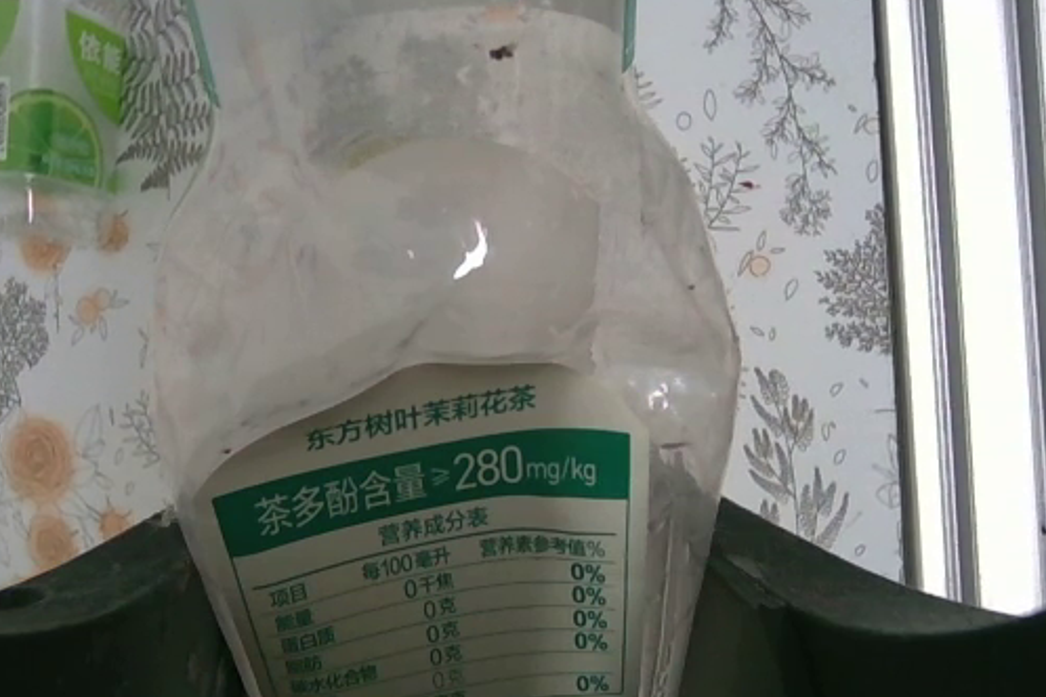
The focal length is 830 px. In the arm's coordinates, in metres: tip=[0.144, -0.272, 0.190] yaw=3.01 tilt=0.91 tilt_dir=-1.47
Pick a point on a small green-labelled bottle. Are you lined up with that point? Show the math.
Small green-labelled bottle: at (36, 91)
Going straight down, the gripper lands at: (603, 396)
Error right in the picture ≈ -0.222 m
Error up in the picture ≈ 0.124 m
Picture right, in the arm's axes = (cos(yaw), sin(yaw)) = (cos(3.01), sin(3.01)) = (-0.991, 0.131)
Picture up, in the arm's axes = (-sin(yaw), cos(yaw)) = (-0.131, -0.991)
Move = error right × picture right + error up × picture up = -0.222 × (-0.991, 0.131) + 0.124 × (-0.131, -0.991) = (0.204, -0.152) m
Goal = tip + move = (0.144, -0.272) + (0.204, -0.152) = (0.348, -0.424) m
Distance to move = √(0.204² + (-0.152)²) = 0.254 m
Lined up (within 0.02 m)? 0.254 ≥ 0.02, so no
